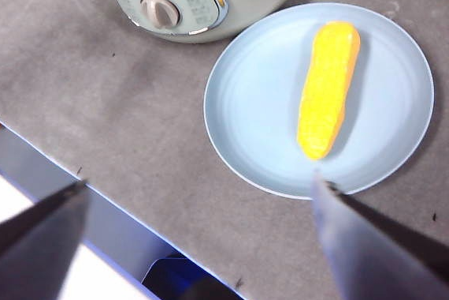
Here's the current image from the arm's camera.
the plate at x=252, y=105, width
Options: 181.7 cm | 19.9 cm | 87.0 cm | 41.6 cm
19.9 cm
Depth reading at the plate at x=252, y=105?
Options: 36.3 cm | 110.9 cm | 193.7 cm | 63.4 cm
36.3 cm
